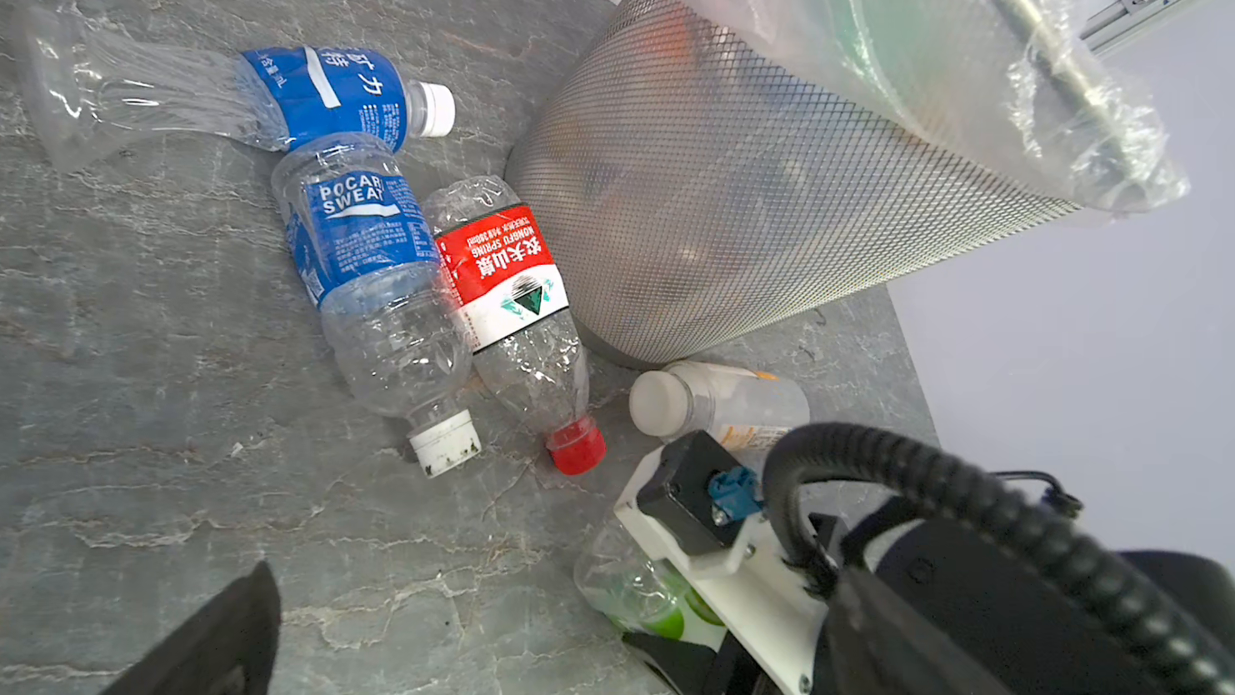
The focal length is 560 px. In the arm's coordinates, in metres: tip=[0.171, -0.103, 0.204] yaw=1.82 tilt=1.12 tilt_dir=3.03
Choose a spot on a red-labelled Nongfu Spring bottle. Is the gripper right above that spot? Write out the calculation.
Red-labelled Nongfu Spring bottle: at (509, 282)
Spot straight below the gripper: (250, 635)
Gap right in the picture ~ 0.085 m
Gap up in the picture ~ 0.159 m
Picture right, in the arm's axes = (cos(yaw), sin(yaw)) = (cos(1.82), sin(1.82)) = (-0.247, 0.969)
Picture up, in the arm's axes = (-sin(yaw), cos(yaw)) = (-0.969, -0.247)
Move = gap right * picture right + gap up * picture up = 0.085 * (-0.247, 0.969) + 0.159 * (-0.969, -0.247) = (-0.175, 0.043) m
Target = tip + move = (0.171, -0.103) + (-0.175, 0.043) = (-0.004, -0.060) m
Length of the move = sqrt((-0.175)**2 + 0.043**2) = 0.180 m
Lined up (within 0.02 m)? 0.180 >= 0.02, so no
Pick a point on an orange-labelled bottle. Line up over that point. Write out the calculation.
Orange-labelled bottle: at (726, 405)
Spot straight below the gripper: (250, 635)
Gap right in the picture ~ 0.258 m
Gap up in the picture ~ 0.126 m
Picture right, in the arm's axes = (cos(yaw), sin(yaw)) = (cos(1.82), sin(1.82)) = (-0.247, 0.969)
Picture up, in the arm's axes = (-sin(yaw), cos(yaw)) = (-0.969, -0.247)
Move = gap right * picture right + gap up * picture up = 0.258 * (-0.247, 0.969) + 0.126 * (-0.969, -0.247) = (-0.186, 0.219) m
Target = tip + move = (0.171, -0.103) + (-0.186, 0.219) = (-0.015, 0.116) m
Length of the move = sqrt((-0.186)**2 + 0.219**2) = 0.287 m
Already lined up (within 0.02 m)? 0.287 >= 0.02, so no
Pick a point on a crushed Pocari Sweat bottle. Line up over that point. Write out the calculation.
Crushed Pocari Sweat bottle: at (248, 92)
Spot straight below the gripper: (250, 635)
Gap right in the picture ~ -0.062 m
Gap up in the picture ~ 0.218 m
Picture right, in the arm's axes = (cos(yaw), sin(yaw)) = (cos(1.82), sin(1.82)) = (-0.247, 0.969)
Picture up, in the arm's axes = (-sin(yaw), cos(yaw)) = (-0.969, -0.247)
Move = gap right * picture right + gap up * picture up = -0.062 * (-0.247, 0.969) + 0.218 * (-0.969, -0.247) = (-0.196, -0.114) m
Target = tip + move = (0.171, -0.103) + (-0.196, -0.114) = (-0.025, -0.217) m
Length of the move = sqrt((-0.196)**2 + (-0.114)**2) = 0.227 m
Already lined up (within 0.02 m)? 0.227 >= 0.02, so no
